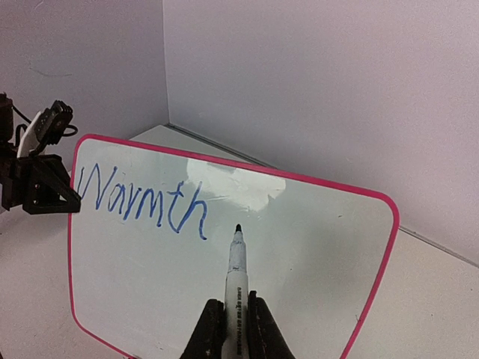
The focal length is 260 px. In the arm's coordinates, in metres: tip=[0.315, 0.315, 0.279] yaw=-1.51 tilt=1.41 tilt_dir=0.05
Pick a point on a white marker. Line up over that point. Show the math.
White marker: at (235, 345)
Where the gripper would land: (239, 308)
Gap right in the image ≈ -0.002 m
Gap up in the image ≈ -0.019 m
Image right, in the arm's axes = (cos(yaw), sin(yaw)) = (cos(-1.51), sin(-1.51)) = (0.061, -0.998)
Image up, in the arm's axes = (-sin(yaw), cos(yaw)) = (0.998, 0.061)
Move = gap right · image right + gap up · image up = -0.002 · (0.061, -0.998) + (-0.019) · (0.998, 0.061) = (-0.019, 0.001) m
New position = tip + move = (0.315, 0.315) + (-0.019, 0.001) = (0.296, 0.316) m
Length of the move = √((-0.019)² + 0.001²) = 0.019 m
Lined up before the move (within 0.02 m)? 0.019 < 0.02, so yes
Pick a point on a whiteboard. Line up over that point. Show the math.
Whiteboard: at (150, 233)
Where the gripper would land: (239, 308)
Gap right in the image ≈ -0.081 m
Gap up in the image ≈ 0.121 m
Image right, in the arm's axes = (cos(yaw), sin(yaw)) = (cos(-1.51), sin(-1.51)) = (0.061, -0.998)
Image up, in the arm's axes = (-sin(yaw), cos(yaw)) = (0.998, 0.061)
Move = gap right · image right + gap up · image up = -0.081 · (0.061, -0.998) + 0.121 · (0.998, 0.061) = (0.116, 0.088) m
New position = tip + move = (0.315, 0.315) + (0.116, 0.088) = (0.431, 0.403) m
Length of the move = √(0.116² + 0.088²) = 0.146 m
Lined up before the move (within 0.02 m)? 0.146 ≥ 0.02, so no
